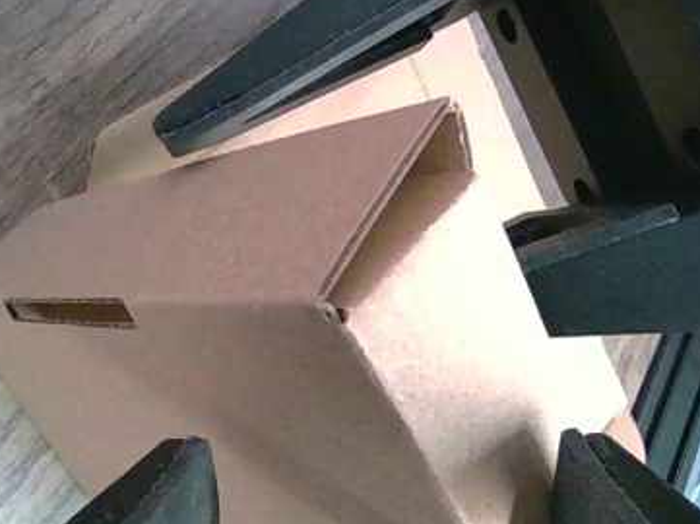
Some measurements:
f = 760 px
From the tips of the fingers, how far is it to the paper box at (309, 301)?
1: 0.034m
2: 0.112m
3: 0.062m
1

